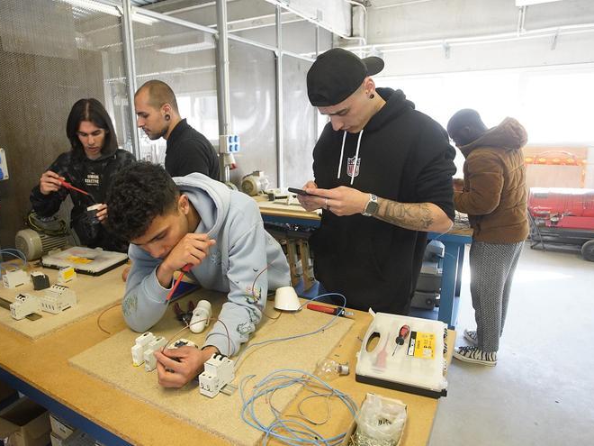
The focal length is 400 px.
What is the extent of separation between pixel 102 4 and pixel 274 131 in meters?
2.14

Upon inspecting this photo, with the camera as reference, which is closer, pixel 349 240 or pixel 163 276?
pixel 163 276

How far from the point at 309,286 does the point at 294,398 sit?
2.43 metres

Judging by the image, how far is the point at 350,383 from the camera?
0.98 metres

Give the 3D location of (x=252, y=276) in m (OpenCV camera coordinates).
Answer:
(-0.13, 0.15, 1.15)

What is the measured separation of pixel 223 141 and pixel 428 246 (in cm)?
184

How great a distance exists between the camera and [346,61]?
4.00 feet

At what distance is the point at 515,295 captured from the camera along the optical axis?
12.1ft

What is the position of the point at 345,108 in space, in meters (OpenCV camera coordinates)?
(0.15, -0.36, 1.28)

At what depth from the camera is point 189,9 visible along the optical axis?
4413 mm

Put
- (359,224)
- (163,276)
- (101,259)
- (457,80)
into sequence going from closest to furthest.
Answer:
(163,276) < (359,224) < (101,259) < (457,80)

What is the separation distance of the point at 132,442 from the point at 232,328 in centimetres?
35

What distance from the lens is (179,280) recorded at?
1091 millimetres

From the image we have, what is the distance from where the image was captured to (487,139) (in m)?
2.22

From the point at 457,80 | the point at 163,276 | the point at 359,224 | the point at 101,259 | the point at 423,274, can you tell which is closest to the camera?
the point at 163,276

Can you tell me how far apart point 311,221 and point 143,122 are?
1405 millimetres

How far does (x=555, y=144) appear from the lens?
210 inches

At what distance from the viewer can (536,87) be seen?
17.3 ft

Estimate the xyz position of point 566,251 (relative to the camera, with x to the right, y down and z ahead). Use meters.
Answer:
(3.12, 0.34, 4.90)

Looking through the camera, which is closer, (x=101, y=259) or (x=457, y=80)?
(x=101, y=259)

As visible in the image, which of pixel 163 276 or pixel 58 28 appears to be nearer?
pixel 163 276

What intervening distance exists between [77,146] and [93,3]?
2.94 feet

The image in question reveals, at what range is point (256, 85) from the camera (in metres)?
3.74
